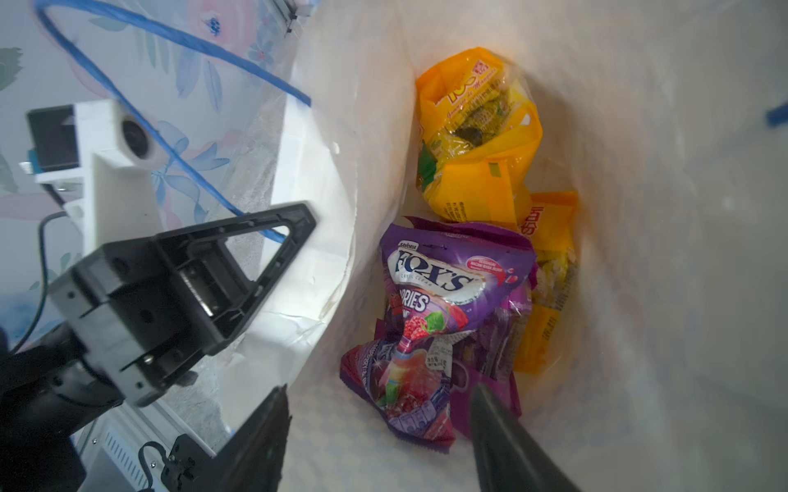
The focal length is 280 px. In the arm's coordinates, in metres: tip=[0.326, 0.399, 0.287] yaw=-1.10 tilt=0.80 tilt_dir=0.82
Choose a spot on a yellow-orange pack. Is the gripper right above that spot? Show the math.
Yellow-orange pack: pixel (477, 108)
Where the gripper would land: (420, 364)
Error right in the picture ≈ 0.059 m
Error up in the picture ≈ 0.204 m
Picture right, in the arm's axes = (cos(yaw), sin(yaw)) = (cos(-1.10), sin(-1.10)) = (0.454, -0.891)
Picture up, in the arm's axes = (-sin(yaw), cos(yaw)) = (0.891, 0.454)
Move = error right × picture right + error up × picture up = 0.059 × (0.454, -0.891) + 0.204 × (0.891, 0.454) = (0.209, 0.040) m
Goal = tip + move = (0.326, 0.399) + (0.209, 0.040) = (0.535, 0.439) m
Distance to move = √(0.209² + 0.040²) = 0.213 m
Lined up (within 0.02 m)? 0.213 ≥ 0.02, so no
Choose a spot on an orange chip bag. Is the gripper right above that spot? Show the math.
Orange chip bag: pixel (546, 226)
Where the gripper would land: (420, 364)
Error right in the picture ≈ 0.112 m
Error up in the picture ≈ 0.110 m
Picture right, in the arm's axes = (cos(yaw), sin(yaw)) = (cos(-1.10), sin(-1.10)) = (0.454, -0.891)
Picture up, in the arm's axes = (-sin(yaw), cos(yaw)) = (0.891, 0.454)
Move = error right × picture right + error up × picture up = 0.112 × (0.454, -0.891) + 0.110 × (0.891, 0.454) = (0.149, -0.050) m
Goal = tip + move = (0.326, 0.399) + (0.149, -0.050) = (0.475, 0.349) m
Distance to move = √(0.149² + (-0.050)²) = 0.157 m
Lined up (within 0.02 m)? 0.157 ≥ 0.02, so no
